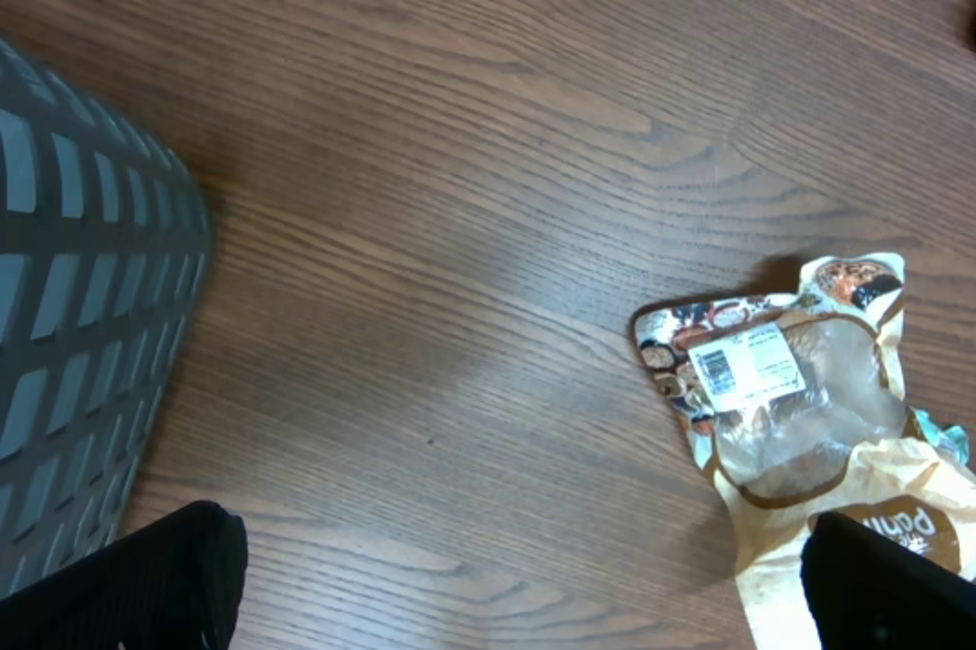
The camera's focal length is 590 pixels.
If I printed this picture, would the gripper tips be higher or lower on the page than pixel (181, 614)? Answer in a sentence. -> In the picture, the gripper tips appear higher than pixel (181, 614).
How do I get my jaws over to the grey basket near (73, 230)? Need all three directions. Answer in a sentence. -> My fingers reach the grey basket near (73, 230) once I move 0.124 m left, 0.026 m up and 0.087 m forward.
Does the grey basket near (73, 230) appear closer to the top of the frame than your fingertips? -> Yes.
